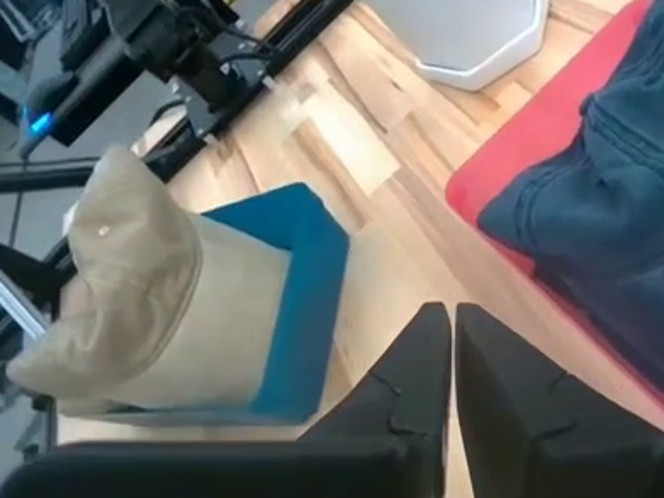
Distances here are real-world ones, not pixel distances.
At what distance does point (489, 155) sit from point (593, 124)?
0.237 feet

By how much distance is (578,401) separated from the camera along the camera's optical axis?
0.064 m

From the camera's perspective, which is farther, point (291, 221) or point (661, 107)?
point (291, 221)

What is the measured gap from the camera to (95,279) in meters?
0.397

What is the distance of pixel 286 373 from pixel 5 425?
1919mm

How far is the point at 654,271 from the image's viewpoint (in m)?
0.231

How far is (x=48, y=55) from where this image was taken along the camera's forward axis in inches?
49.41

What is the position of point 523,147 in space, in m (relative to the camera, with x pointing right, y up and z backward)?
(0.123, 0.065, -0.340)

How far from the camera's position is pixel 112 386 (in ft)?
1.398

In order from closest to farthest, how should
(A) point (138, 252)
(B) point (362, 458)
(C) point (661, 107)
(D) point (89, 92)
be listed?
(B) point (362, 458) → (C) point (661, 107) → (A) point (138, 252) → (D) point (89, 92)

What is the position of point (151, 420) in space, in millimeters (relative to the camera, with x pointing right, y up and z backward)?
(-151, -146, -493)

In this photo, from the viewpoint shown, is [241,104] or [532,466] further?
[241,104]

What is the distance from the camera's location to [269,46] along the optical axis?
2.448 feet

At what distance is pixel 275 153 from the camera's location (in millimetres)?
647

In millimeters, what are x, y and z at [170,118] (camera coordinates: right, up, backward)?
(-242, 200, -869)

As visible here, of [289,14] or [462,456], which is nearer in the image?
[462,456]

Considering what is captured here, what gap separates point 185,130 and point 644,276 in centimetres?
67.0

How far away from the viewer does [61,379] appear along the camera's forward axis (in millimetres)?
421

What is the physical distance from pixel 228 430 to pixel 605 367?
0.307 m

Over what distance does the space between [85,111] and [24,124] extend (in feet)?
0.404

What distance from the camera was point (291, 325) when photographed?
0.402 metres

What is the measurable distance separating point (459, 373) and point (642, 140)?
0.220 m

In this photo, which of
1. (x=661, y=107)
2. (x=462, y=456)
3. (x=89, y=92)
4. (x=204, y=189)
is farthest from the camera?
(x=89, y=92)
